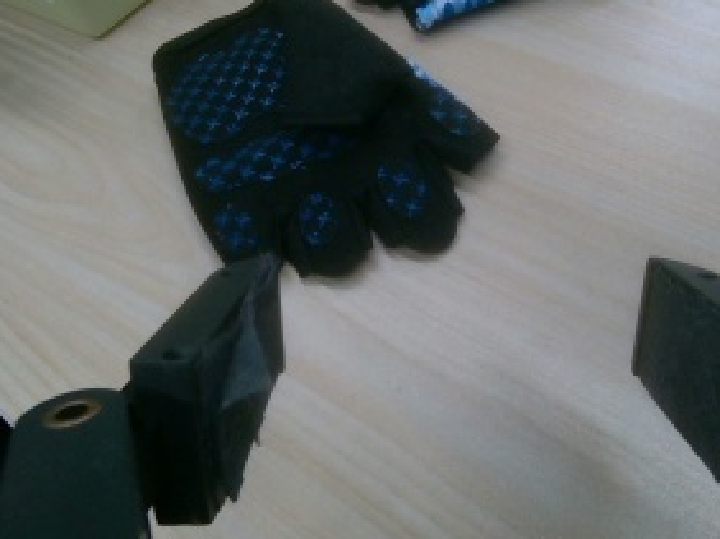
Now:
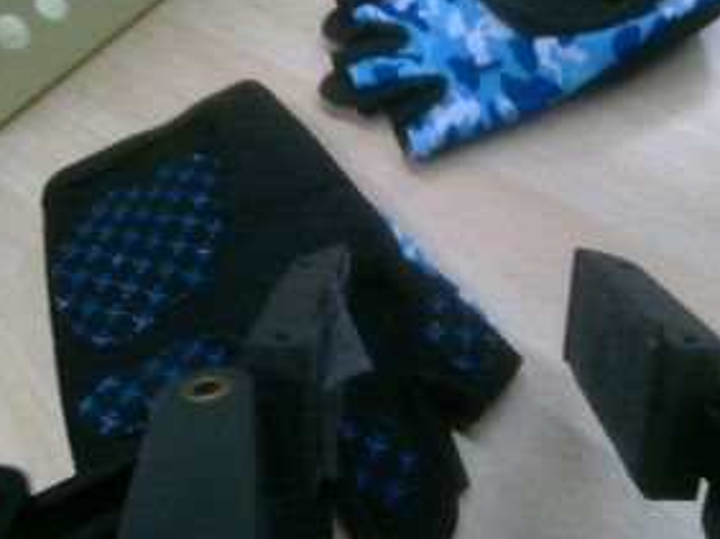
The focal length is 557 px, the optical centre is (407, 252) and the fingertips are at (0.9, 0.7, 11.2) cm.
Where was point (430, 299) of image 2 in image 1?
[435, 97]
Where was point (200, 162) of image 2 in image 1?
[266, 33]
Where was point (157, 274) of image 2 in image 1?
[240, 101]
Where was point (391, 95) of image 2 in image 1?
out of view
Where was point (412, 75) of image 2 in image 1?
out of view
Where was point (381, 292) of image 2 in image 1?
[400, 98]
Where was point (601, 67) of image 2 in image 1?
out of view
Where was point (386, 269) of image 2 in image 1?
[403, 81]
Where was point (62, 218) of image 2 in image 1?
[169, 73]
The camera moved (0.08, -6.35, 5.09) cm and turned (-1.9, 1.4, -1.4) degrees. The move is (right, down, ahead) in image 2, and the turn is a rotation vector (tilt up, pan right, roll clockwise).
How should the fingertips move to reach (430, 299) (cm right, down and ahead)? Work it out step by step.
Same point in image 1: (435, 97)
Lens distortion: small
Corrected for the turn = (435, 97) rotated by (1.9, -1.4, 1.4) degrees = (426, 78)
Shift in y = 78 − 299 = -221 px
Pixels from centre = 78 − 252 = -174 px
Depth = (focal length × move down − pixels from centre × move ahead) / shift = (557 × (-6.35) − (-174) × 5.09) / (-221) = (-3536.95 − (-885.66)) / (-221) = -2651.29 / (-221) = 12.0 cm
Right of the camera = (x − centre x) × depth / focal length = (430 − 407) × 12.0 / 557 = 0.5 cm
Down from the camera = (y − centre y) × depth / focal length = (299 − 252) × 12.0 / 557 = 1.0 cm
From the fingertips = (right, down, depth) − fingertips = (0.5, 1.0, 12.0) − (0.9, 0.7, 11.2) = (-0.4, 0.3, 0.8) cm
Would closing now pinch that exact spot? maybe
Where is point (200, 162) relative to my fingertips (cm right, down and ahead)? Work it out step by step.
Same point in image 1: (266, 33)
Lens distortion: small
Corrected for the turn = (266, 33) rotated by (1.9, -1.4, 1.4) degrees = (255, 6)
Shift in y = 6 − 162 = -156 px
Pixels from centre = 6 − 252 = -246 px
Depth = (focal length × move down − pixels from centre × move ahead) / shift = (557 × (-6.35) − (-246) × 5.09) / (-156) = (-3536.95 − (-1252.14)) / (-156) = -2284.81 / (-156) = 14.6 cm
Right of the camera = (x − centre x) × depth / focal length = (200 − 407) × 14.6 / 557 = -5.4 cm
Down from the camera = (y − centre y) × depth / focal length = (162 − 252) × 14.6 / 557 = -2.4 cm
From the fingertips = (right, down, depth) − fingertips = (-5.4, -2.4, 14.6) − (0.9, 0.7, 11.2) = (-6.3, -3.1, 3.4) cm
Would closing now pinch that exact spot? no
